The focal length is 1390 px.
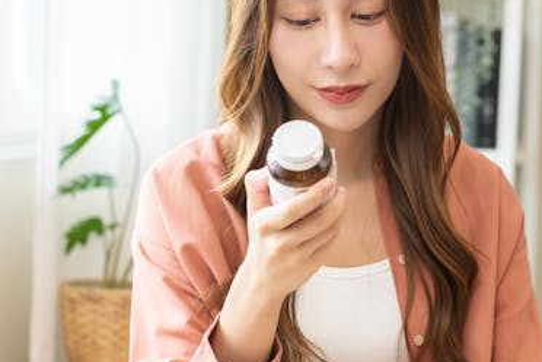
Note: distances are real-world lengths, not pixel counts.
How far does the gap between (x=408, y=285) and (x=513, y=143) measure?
1537 mm

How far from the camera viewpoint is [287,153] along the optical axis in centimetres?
120

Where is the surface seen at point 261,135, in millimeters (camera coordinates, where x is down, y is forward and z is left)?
(-53, 1607, 11)

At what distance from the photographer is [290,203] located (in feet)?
4.02

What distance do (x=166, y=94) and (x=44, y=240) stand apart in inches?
16.3

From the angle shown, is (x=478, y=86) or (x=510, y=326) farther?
(x=478, y=86)

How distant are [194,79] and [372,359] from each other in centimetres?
137

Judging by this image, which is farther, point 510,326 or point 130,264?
point 130,264

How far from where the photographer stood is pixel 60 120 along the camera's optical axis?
2.74 meters

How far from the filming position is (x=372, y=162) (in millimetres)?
1728

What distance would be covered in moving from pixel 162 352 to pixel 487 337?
1.32ft

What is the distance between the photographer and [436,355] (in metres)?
1.61

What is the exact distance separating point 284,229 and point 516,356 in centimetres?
51

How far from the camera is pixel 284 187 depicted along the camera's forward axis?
1.22 m

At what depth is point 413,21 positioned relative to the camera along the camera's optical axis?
5.11 ft

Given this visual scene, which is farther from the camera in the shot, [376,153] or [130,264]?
[130,264]

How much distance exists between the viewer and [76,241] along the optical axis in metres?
2.66

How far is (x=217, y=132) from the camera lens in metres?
1.66

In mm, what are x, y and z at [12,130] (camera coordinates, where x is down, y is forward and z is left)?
(-93, 2625, 479)

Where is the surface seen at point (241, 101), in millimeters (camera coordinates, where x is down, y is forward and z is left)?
(-92, 1617, 34)

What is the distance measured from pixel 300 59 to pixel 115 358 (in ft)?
4.13
